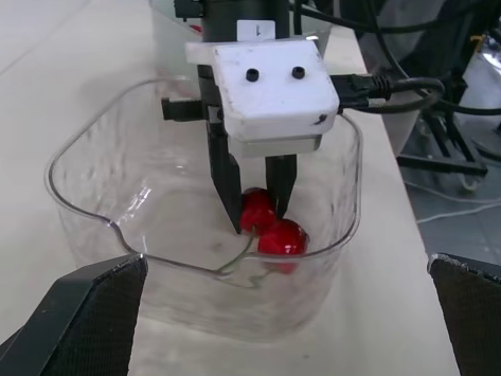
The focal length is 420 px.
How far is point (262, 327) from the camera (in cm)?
22.7
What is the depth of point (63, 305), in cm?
6.9
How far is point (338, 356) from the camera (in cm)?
22.0
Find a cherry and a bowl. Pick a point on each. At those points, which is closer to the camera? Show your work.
Cherry: at (257, 214), depth ≈ 26.6 cm
Bowl: at (130, 188), depth ≈ 30.1 cm
Depths: 26.6 < 30.1
Closer to the camera: cherry
